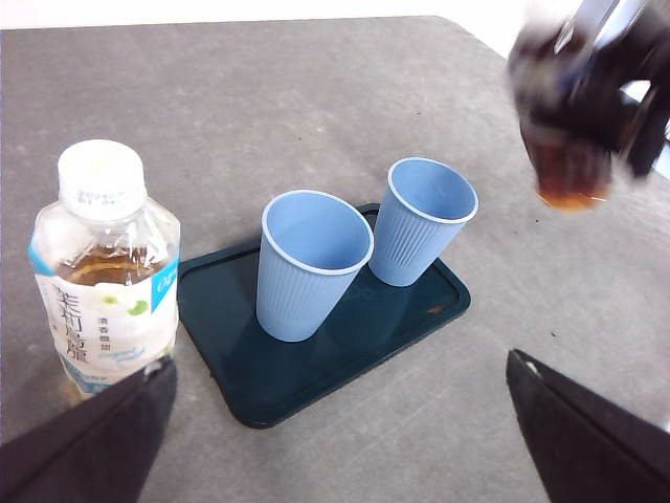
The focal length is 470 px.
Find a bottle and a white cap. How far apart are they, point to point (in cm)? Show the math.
Bottle: pixel (103, 250), depth ≈ 20.1 cm
White cap: pixel (101, 173), depth ≈ 18.4 cm
Offset in the image plane ≈ 3.1 cm
Depth offset = 20.1 - 18.4 = 1.7 cm
Distance = √(offset in the image plane² + depth offset²) = √(3.1² + 1.7²) = 3.5 cm
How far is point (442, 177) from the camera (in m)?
0.447
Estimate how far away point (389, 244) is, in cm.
43.5
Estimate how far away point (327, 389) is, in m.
0.378
